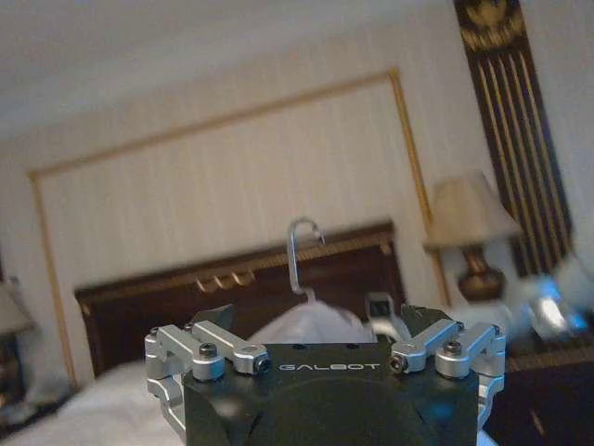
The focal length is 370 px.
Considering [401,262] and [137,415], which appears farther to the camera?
[401,262]

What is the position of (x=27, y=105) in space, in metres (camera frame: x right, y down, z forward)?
(-1.789, -0.807, 2.388)

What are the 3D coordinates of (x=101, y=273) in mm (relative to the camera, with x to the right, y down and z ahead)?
(-1241, 288, 2289)

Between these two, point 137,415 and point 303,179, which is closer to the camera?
point 137,415

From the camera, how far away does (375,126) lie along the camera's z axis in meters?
2.025

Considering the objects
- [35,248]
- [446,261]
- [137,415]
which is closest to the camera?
[137,415]

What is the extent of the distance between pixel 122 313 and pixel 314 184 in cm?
138.8

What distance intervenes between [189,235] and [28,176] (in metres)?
1.209

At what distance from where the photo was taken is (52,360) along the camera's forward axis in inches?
92.37

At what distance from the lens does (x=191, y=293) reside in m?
2.135

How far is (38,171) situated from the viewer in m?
2.375

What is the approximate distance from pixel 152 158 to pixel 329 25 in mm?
1304

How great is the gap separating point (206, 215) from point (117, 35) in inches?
43.88

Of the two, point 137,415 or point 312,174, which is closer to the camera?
point 137,415

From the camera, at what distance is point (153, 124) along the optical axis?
224.7 cm

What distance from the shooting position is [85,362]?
2.302 m

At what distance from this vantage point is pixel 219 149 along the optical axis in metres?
2.173

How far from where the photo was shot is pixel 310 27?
2.088m

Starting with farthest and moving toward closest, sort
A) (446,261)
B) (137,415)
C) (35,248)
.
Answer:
(35,248), (446,261), (137,415)

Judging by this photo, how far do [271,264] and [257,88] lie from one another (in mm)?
1028

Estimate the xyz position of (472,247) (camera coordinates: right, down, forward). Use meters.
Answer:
(0.798, 0.090, 1.673)

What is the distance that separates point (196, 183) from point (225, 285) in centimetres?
63.6

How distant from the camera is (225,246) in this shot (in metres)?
2.159
